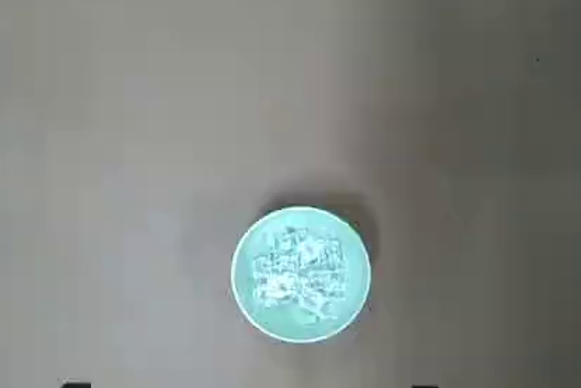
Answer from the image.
Give me the width of the bowl, please. Roughly is fine. Tell me briefly.
From the image, the width of the bowl is estimated at 142 mm.

From where this photo was taken, how far away is the bowl? Roughly is fine. Tell me briefly.
The bowl has a depth from the camera of 564 mm.

